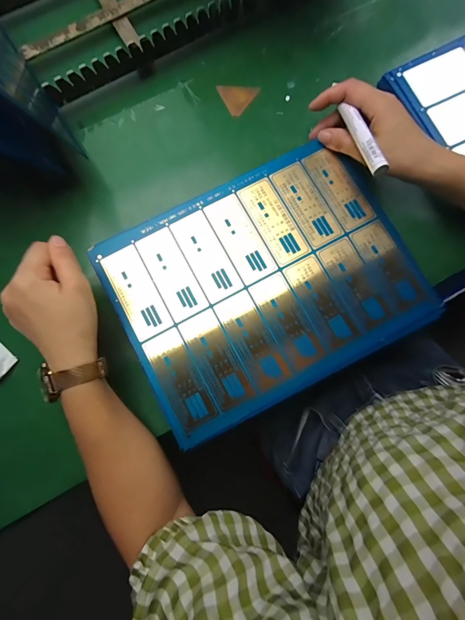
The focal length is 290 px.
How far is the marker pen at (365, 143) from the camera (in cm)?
28.1
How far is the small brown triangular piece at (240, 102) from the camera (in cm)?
36.9
